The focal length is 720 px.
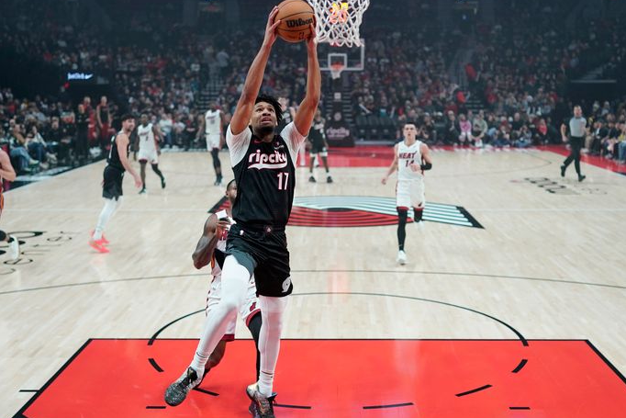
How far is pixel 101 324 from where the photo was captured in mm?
6445

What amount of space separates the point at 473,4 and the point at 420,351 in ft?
94.5

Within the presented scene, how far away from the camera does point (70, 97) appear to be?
2530 centimetres

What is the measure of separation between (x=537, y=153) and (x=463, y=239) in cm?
1298

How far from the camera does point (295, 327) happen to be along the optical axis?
20.7ft

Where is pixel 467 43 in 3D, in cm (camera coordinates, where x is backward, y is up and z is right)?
(-3096, 707, 661)

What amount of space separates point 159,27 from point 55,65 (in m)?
6.69

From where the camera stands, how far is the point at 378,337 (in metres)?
6.07

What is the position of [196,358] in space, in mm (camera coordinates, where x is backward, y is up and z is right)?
(-4164, -868, -674)

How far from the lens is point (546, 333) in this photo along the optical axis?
6.17 m

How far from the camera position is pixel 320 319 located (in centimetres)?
658

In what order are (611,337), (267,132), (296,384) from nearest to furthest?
(267,132) → (296,384) → (611,337)

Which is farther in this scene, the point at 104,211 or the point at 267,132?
the point at 104,211

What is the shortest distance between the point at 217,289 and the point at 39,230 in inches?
275

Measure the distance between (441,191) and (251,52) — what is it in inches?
657

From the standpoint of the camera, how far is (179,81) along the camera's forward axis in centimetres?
2853

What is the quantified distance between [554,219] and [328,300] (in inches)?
229

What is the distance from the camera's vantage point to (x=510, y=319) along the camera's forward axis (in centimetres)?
660

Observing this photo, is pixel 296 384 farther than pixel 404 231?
No

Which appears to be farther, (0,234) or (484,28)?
(484,28)

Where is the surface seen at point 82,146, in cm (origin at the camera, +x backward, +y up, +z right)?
(-2038, 177, -654)

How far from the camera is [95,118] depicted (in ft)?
73.5

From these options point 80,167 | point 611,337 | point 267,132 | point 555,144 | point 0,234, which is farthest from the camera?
point 555,144
